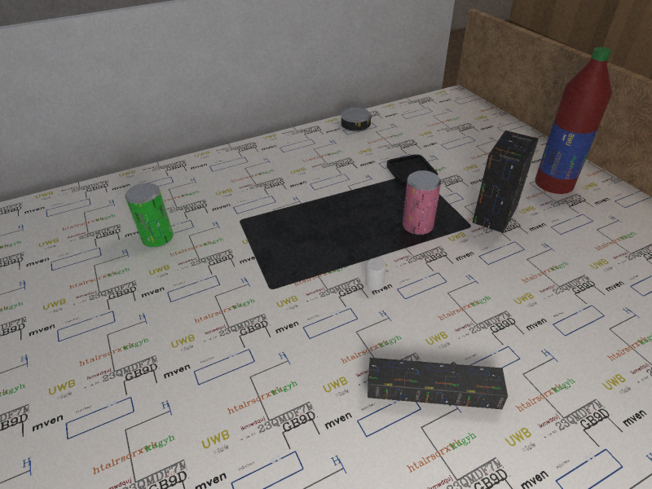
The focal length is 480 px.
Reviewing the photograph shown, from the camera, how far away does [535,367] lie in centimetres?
75.6

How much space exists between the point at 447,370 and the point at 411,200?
1.186 feet

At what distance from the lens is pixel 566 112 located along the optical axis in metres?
0.987

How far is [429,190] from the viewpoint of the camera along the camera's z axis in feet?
3.008

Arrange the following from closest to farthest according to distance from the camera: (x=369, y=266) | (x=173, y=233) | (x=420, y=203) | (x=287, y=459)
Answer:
(x=287, y=459)
(x=369, y=266)
(x=420, y=203)
(x=173, y=233)

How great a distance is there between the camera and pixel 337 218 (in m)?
1.046

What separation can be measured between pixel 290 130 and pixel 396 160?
33.1 cm

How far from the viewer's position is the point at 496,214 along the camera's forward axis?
98.0cm

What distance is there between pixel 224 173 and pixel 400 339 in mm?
639

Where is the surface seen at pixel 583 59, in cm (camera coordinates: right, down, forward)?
(60.9, -43.6, 112.2)

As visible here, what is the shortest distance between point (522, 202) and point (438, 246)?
0.259 metres

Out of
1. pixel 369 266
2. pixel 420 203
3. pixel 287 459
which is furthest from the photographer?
pixel 420 203

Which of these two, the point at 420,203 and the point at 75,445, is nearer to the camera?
the point at 75,445

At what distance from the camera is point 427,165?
3.861 feet

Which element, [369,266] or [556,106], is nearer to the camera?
[369,266]

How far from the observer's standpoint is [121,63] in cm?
115.4

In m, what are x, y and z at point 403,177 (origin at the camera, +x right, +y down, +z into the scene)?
(0.189, -0.163, 1.152)

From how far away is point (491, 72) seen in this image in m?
1.400

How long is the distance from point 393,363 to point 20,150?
1.047 metres

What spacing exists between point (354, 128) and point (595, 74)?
592 millimetres

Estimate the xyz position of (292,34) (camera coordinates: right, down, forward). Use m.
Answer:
(-0.090, -0.575, 1.302)

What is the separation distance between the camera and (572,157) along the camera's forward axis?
1.030 meters
